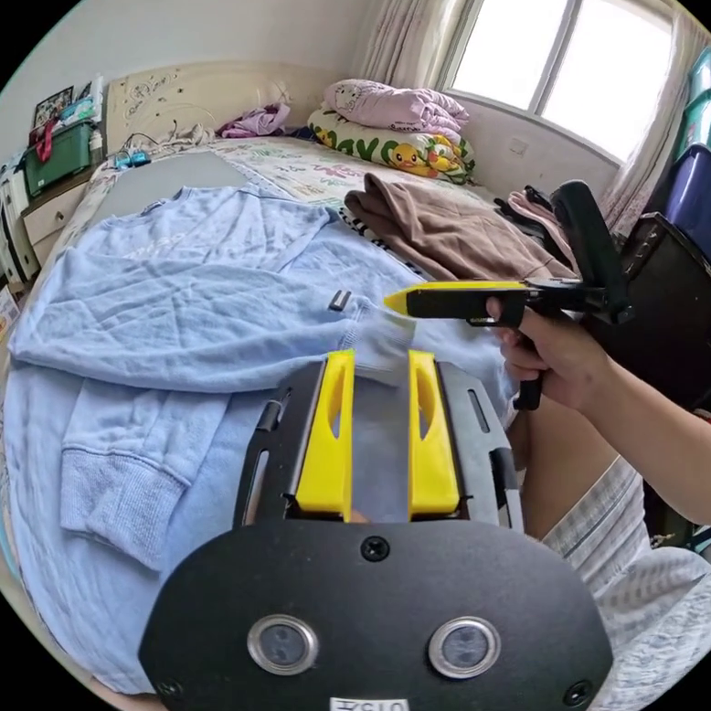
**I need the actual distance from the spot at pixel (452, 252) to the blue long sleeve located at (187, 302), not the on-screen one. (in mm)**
350 mm.

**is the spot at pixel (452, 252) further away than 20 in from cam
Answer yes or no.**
No.

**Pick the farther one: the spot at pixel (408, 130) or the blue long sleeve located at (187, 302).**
The spot at pixel (408, 130).

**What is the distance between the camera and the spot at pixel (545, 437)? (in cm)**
28.8 cm.

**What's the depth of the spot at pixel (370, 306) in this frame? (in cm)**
24.9 cm.

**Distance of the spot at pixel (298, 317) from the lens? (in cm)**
23.6 cm.

